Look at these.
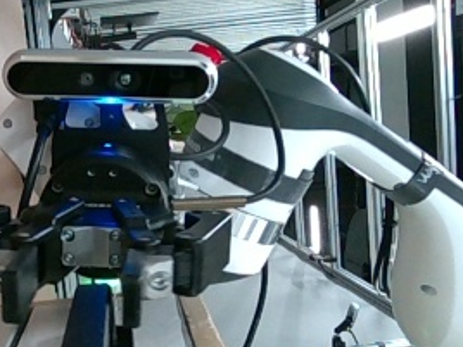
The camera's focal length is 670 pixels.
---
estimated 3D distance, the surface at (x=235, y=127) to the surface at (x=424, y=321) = 8 inches.
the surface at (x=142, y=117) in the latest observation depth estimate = 14 inches.
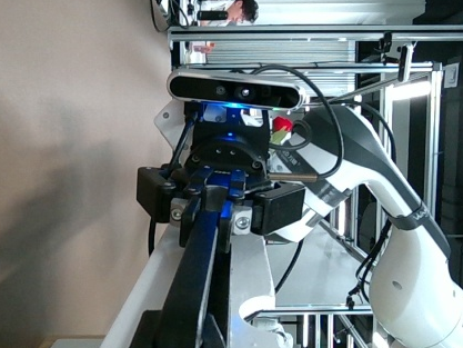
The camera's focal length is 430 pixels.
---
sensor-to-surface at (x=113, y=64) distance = 27 inches.
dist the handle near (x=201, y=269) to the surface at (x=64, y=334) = 14 inches.
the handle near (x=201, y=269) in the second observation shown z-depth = 7 inches.
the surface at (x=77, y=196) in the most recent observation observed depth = 20 inches.
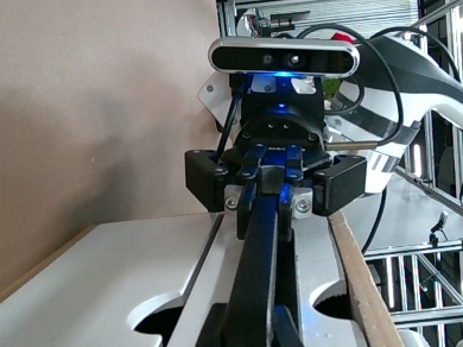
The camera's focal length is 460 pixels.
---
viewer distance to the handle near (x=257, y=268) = 7 inches.
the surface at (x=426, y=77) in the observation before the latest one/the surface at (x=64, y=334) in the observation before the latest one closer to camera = The surface at (x=64, y=334) in the observation before the latest one.
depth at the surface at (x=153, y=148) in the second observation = 43 inches.
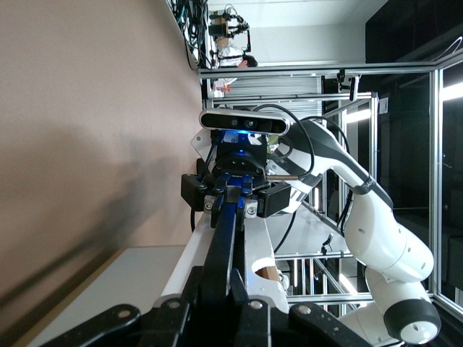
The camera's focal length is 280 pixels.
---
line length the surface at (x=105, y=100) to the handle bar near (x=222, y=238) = 12 inches.
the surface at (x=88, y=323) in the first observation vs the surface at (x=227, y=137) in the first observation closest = The surface at (x=88, y=323) in the first observation.
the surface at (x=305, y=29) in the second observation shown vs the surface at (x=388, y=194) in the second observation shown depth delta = 31 inches.
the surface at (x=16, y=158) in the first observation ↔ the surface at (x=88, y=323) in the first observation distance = 9 inches.
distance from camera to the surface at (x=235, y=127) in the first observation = 20 inches.
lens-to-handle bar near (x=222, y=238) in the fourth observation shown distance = 7 inches.
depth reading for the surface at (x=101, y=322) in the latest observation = 4 inches.
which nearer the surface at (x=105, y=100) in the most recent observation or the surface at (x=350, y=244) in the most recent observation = The surface at (x=105, y=100) in the most recent observation.
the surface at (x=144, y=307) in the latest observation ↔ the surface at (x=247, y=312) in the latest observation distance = 7 inches.
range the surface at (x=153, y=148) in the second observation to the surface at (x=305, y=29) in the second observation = 25 inches.
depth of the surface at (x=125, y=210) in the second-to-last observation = 20 inches.
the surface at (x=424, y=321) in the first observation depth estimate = 22 inches.
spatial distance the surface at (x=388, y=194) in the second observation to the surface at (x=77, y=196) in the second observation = 16 inches.
